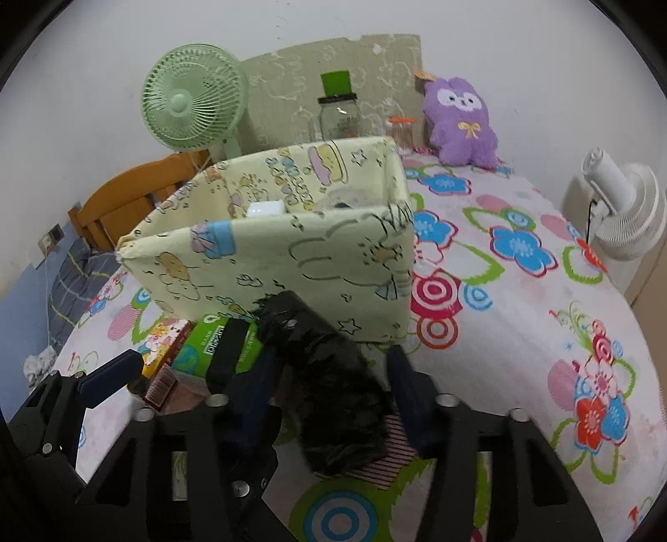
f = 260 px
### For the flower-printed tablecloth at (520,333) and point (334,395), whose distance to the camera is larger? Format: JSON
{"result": "flower-printed tablecloth at (520,333)"}

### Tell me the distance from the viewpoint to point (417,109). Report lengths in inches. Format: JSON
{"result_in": 17.6}

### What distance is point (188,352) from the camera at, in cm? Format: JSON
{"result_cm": 14.0}

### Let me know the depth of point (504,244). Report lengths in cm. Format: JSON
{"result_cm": 21.7}

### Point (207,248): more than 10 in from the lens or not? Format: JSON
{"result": false}

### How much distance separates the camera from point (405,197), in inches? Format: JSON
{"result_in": 4.1}

